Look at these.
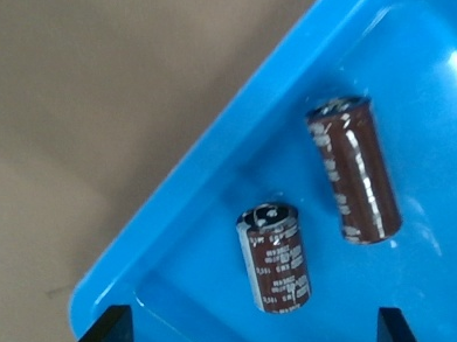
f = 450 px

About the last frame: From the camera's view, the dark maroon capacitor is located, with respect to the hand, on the right.
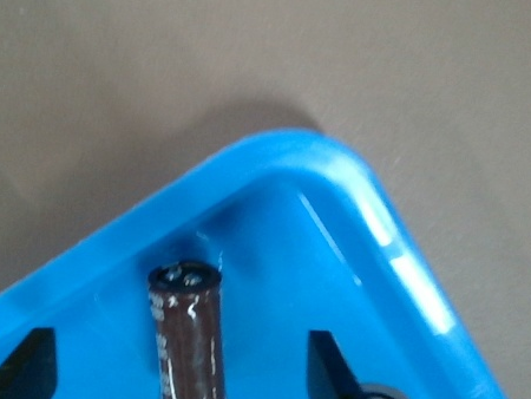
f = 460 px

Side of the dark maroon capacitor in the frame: left.
